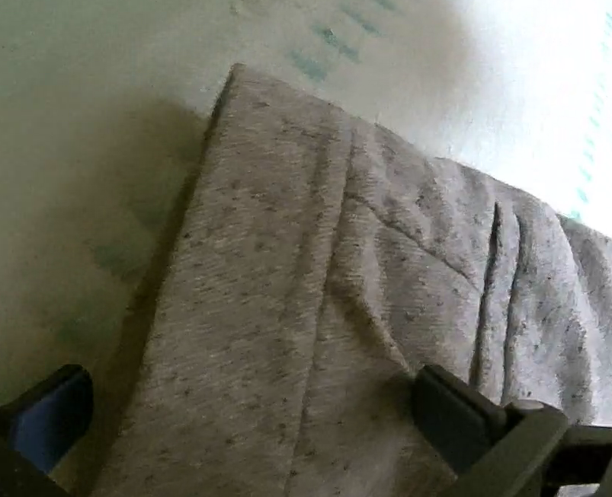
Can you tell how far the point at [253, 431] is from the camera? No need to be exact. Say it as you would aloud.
thirteen centimetres

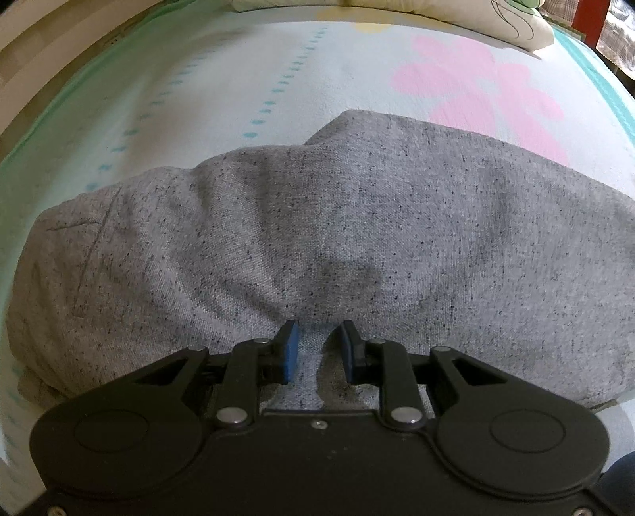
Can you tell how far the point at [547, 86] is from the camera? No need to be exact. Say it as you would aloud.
thirty-one centimetres

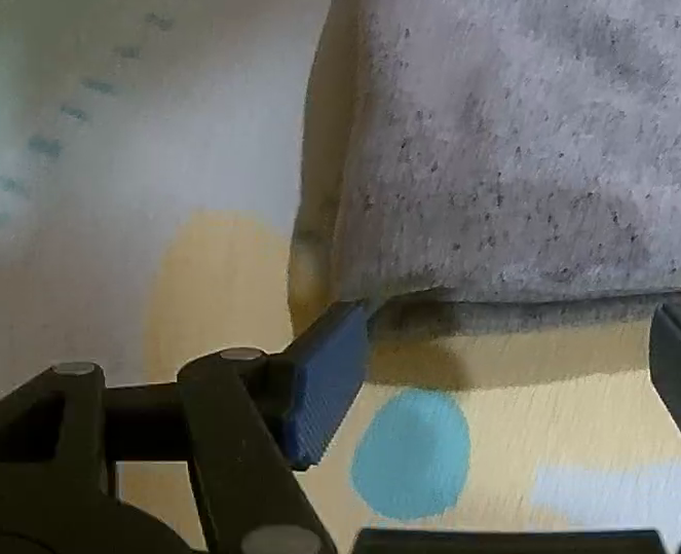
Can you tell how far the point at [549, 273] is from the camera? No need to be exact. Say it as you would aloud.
twenty-five centimetres

